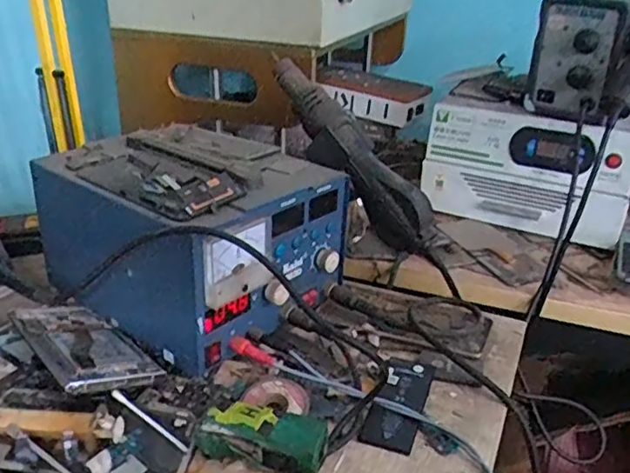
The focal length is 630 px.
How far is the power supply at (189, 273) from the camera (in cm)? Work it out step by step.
Edge pixels: (42, 248), (345, 248)
Physical size ≈ 28.2 cm
Apparent size = 345 - 42 = 303 px
Depth = focal length · physical size / apparent size = 630 · 28.2 / 303 = 58.6 cm
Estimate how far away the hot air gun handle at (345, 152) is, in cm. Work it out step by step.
Edge pixels: (274, 68), (429, 240)
Physical size ≈ 22.4 cm
Apparent size = √((429 - 274)² + (240 - 68)²) = 232 px
Depth = focal length · physical size / apparent size = 630 · 22.4 / 232 = 60.8 cm
